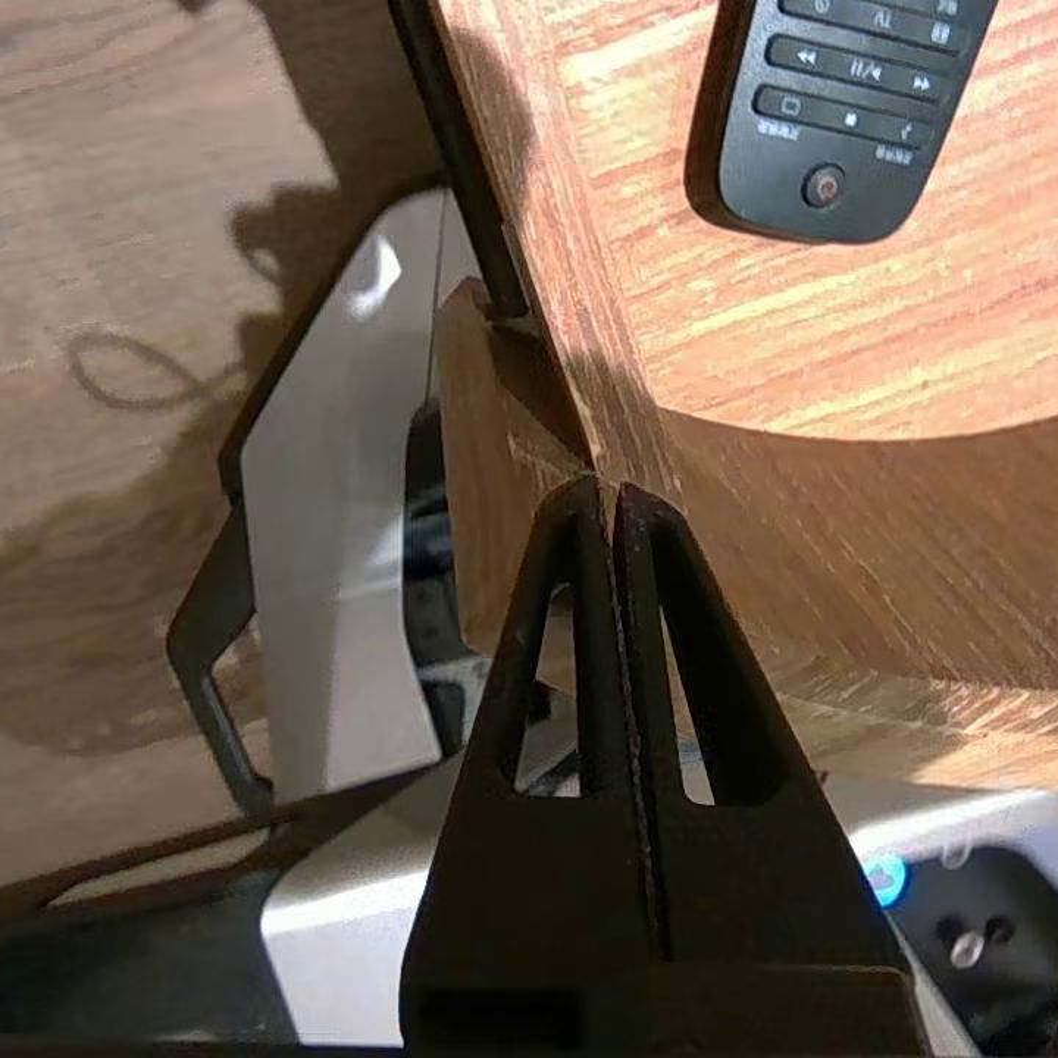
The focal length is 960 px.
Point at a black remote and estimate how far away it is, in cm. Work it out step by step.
Location: (853, 68)
Edge pixels: (728, 93), (946, 126)
Size in pixels = √((946 - 728)² + (126 - 93)²) = 220 px
True size ≈ 4.3 cm
Depth = focal length · true size / size in pixels = 960 · 4.3 / 220 = 18.8 cm
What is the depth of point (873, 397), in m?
0.209
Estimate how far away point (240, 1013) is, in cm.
26.8
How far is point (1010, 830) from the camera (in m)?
0.267
